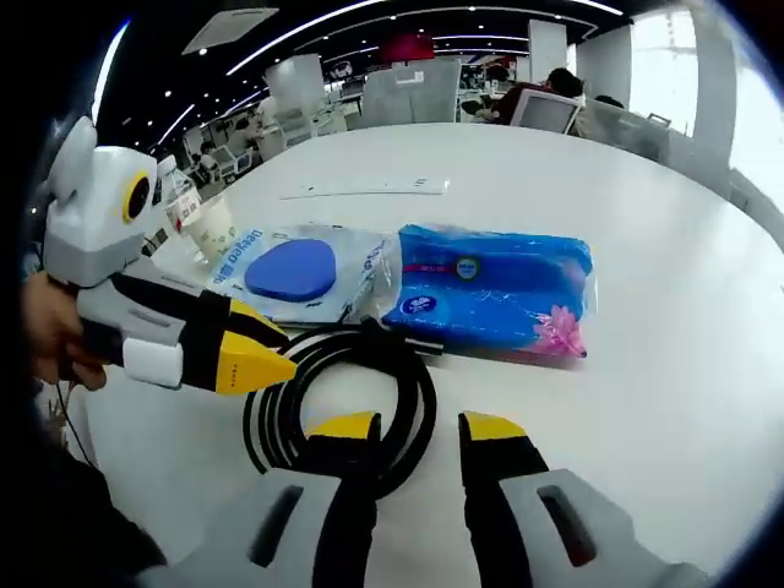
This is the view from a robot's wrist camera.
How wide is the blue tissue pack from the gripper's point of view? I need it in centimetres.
Looks like 7.9 cm.
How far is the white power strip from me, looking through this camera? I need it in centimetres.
Its depth is about 37.8 cm.
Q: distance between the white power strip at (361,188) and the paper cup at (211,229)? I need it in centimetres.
23.6 cm or so.
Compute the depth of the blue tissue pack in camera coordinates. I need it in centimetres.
Somewhere near 17.2 cm.
